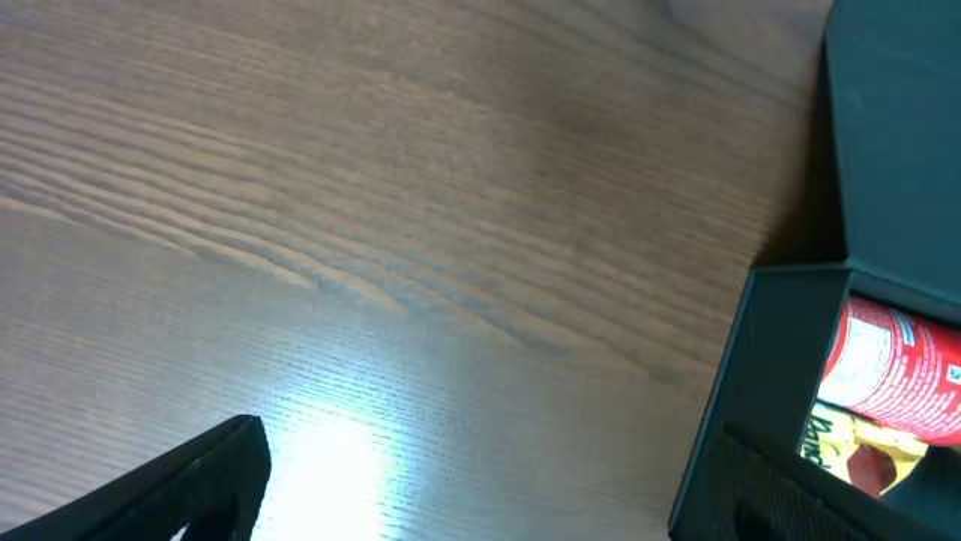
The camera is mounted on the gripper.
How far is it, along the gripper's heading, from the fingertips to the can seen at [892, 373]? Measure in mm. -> About 127 millimetres.
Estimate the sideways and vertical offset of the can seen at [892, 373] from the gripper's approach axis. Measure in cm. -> Right: 21 centimetres; down: 8 centimetres.
